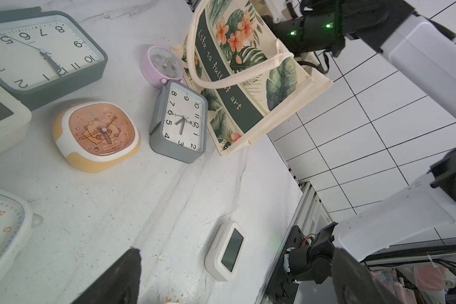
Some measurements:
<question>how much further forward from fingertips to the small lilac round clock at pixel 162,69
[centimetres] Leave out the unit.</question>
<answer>38.4</answer>
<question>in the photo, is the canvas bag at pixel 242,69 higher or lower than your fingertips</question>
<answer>Higher</answer>
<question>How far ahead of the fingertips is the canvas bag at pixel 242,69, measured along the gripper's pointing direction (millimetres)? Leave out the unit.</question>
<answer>336</answer>
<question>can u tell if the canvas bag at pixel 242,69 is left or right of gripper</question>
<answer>right</answer>
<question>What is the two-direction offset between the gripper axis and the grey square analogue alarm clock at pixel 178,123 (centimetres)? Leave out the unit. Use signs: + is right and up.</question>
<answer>[-10.0, -6.6]</answer>
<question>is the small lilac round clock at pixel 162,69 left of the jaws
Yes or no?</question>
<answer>Yes</answer>
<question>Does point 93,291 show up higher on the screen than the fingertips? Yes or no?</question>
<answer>No</answer>
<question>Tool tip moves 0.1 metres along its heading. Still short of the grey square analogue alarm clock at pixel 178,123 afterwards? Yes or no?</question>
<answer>Yes</answer>
